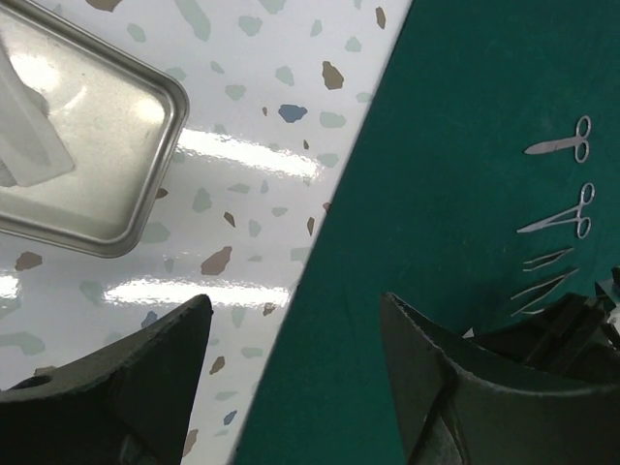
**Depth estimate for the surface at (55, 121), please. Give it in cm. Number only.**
17.2

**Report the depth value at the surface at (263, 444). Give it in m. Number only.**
0.264

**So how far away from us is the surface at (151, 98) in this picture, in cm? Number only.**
19.1

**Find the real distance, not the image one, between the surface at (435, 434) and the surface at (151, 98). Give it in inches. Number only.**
7.6

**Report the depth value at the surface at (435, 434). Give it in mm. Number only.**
85

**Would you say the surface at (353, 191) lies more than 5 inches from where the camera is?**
Yep

